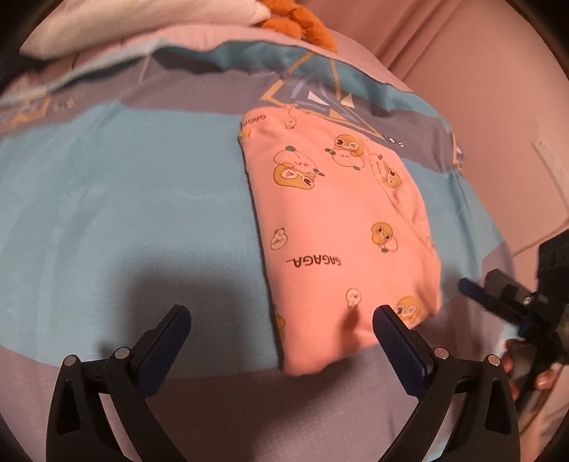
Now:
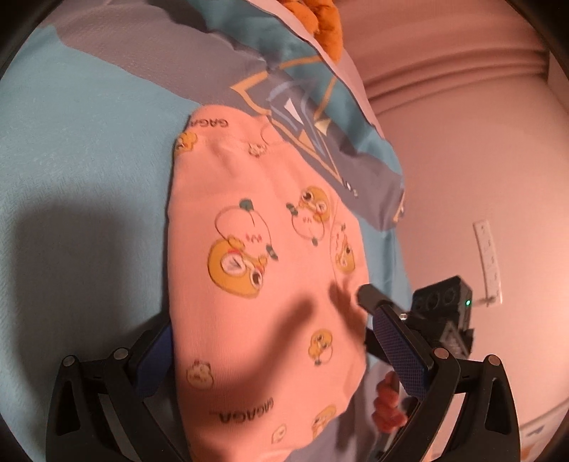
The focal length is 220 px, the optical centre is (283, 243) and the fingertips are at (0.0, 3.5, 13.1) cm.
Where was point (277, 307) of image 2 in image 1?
[332, 200]
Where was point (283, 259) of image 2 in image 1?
[330, 177]
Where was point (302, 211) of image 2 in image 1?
[338, 151]
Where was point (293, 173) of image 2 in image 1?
[322, 131]
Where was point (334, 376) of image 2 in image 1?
[406, 264]
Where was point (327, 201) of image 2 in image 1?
[357, 141]
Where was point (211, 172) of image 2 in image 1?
[264, 141]
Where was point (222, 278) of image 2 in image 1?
[283, 181]
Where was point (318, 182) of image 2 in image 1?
[345, 131]
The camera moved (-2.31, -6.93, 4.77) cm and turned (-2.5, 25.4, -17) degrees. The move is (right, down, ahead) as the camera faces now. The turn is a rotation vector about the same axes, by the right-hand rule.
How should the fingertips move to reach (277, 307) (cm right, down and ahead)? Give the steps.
Match in image 1: (332, 200)
Lens distortion: small
With the camera's turn undone = (332, 200) rotated by (2.5, -25.4, 17) degrees = (246, 192)
Shift in y = 192 - 307 = -115 px
Pixels from centre = 192 - 243 = -51 px
Depth = (focal length * move down - pixels from centre * move ahead) / shift = (220 * (-6.93) - (-51) * 4.77) / (-115) = (-1524.6 - (-243.27)) / (-115) = -1281.33 / (-115) = 11.1 cm
Right of the camera = (x - centre x) * depth / focal length = (277 - 283) * 11.1 / 220 = -0.3 cm
Down from the camera = (y - centre y) * depth / focal length = (307 - 243) * 11.1 / 220 = 3.2 cm
Offset = (right, down, depth) - fingertips = (-0.3, 3.2, 11.1) - (0.0, 3.5, 13.1) = (-0.3, -0.3, -2.0) cm
Between the fingers? yes
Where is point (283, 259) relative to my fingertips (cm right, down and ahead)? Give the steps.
Match in image 1: (330, 177)
Lens distortion: small
With the camera's turn undone = (330, 177) rotated by (2.5, -25.4, 17) degrees = (251, 170)
Shift in y = 170 - 259 = -89 px
Pixels from centre = 170 - 243 = -73 px
Depth = (focal length * move down - pixels from centre * move ahead) / shift = (220 * (-6.93) - (-73) * 4.77) / (-89) = (-1524.6 - (-348.21)) / (-89) = -1176.39 / (-89) = 13.2 cm
Right of the camera = (x - centre x) * depth / focal length = (283 - 283) * 13.2 / 220 = 0.0 cm
Down from the camera = (y - centre y) * depth / focal length = (259 - 243) * 13.2 / 220 = 1.0 cm
Offset = (right, down, depth) - fingertips = (0.0, 1.0, 13.2) - (0.0, 3.5, 13.1) = (0.0, -2.5, 0.1) cm
Between the fingers? no
